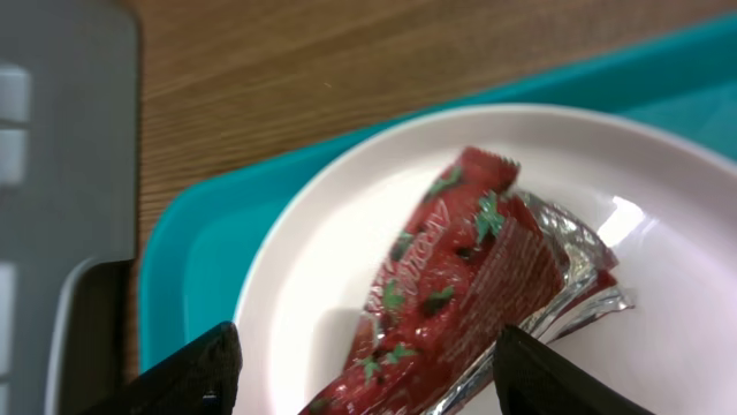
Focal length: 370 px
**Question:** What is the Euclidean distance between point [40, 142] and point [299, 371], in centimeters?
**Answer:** 18.2 cm

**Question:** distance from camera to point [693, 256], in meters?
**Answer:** 0.100 m

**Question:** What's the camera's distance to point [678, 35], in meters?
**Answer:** 0.104 m

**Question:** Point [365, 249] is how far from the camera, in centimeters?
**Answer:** 13.8 cm

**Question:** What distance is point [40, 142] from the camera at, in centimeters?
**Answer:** 19.5 cm

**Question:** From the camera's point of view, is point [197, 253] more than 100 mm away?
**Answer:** Yes

